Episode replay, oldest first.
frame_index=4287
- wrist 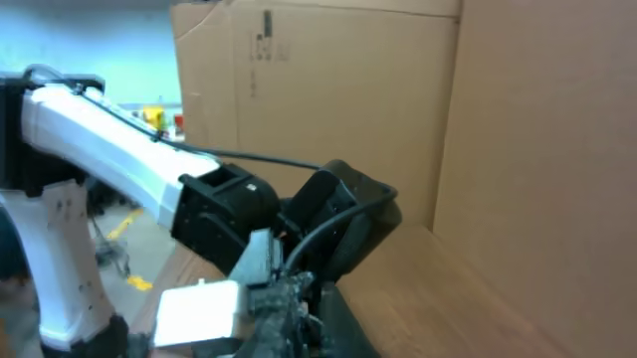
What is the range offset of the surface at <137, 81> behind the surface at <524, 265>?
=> The gap is 272.4 cm.
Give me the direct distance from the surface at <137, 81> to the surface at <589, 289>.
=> approx 389.6 cm
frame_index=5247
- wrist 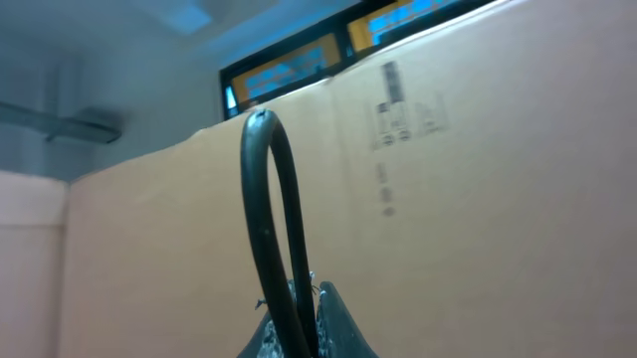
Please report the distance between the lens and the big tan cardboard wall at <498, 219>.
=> Roughly 39.8 cm.
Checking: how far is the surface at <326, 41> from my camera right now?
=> It's 278.6 cm away.
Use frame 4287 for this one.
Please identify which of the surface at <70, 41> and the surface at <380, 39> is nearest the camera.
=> The closer one is the surface at <380, 39>.
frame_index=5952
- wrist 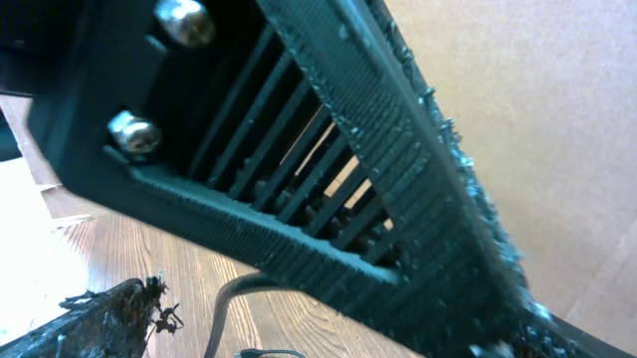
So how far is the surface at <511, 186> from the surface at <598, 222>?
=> About 11.7 cm apart.
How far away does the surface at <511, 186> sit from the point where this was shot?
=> It's 49.2 cm away.
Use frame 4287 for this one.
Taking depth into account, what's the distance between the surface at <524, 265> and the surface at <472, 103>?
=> It comes to 42.8 cm.
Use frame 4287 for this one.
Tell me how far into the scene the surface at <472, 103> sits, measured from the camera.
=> Looks like 86.7 cm.
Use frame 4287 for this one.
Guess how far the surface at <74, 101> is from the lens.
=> 29.8 cm, roughly.
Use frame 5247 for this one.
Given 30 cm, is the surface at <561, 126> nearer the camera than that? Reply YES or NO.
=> NO
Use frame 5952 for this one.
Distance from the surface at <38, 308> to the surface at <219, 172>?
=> The distance is about 77.3 cm.
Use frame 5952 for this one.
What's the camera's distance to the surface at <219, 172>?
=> The surface at <219, 172> sits about 5.7 cm away.
